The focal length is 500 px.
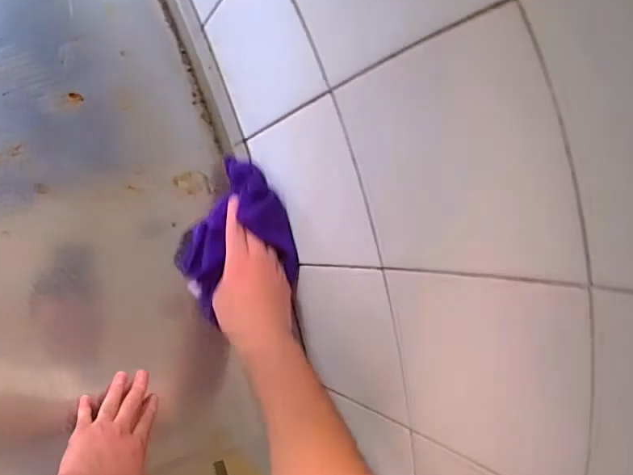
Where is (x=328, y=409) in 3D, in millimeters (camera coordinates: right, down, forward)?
(16, 158, 449)

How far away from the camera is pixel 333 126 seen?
0.421 m

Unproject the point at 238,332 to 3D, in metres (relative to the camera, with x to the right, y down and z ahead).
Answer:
(-0.079, 0.097, 0.497)

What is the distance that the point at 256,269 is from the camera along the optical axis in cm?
52.6

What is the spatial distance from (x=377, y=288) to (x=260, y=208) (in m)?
0.163

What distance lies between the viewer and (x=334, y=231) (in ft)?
1.546

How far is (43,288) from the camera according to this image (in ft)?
3.091

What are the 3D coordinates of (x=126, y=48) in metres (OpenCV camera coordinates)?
(-0.211, -0.241, 0.550)

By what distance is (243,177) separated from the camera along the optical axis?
0.552 metres

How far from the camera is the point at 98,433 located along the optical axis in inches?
17.58

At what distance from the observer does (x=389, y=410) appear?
1.513 feet

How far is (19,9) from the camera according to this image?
19.45 inches

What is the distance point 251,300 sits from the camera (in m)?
0.509
